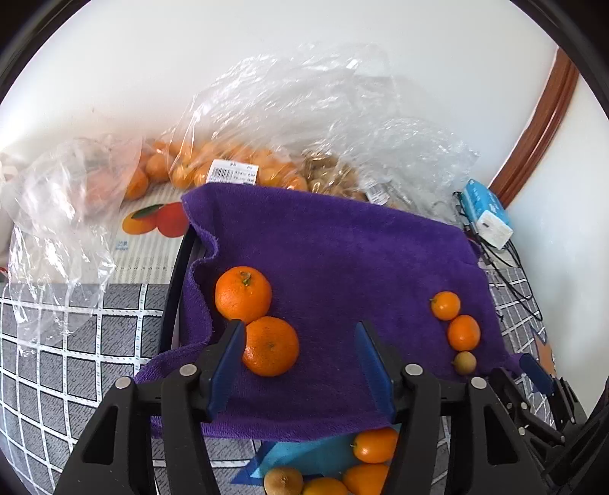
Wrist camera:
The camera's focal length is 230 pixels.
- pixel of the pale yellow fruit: 465,363
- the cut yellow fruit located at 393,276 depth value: No cut yellow fruit in this image
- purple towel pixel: 343,248
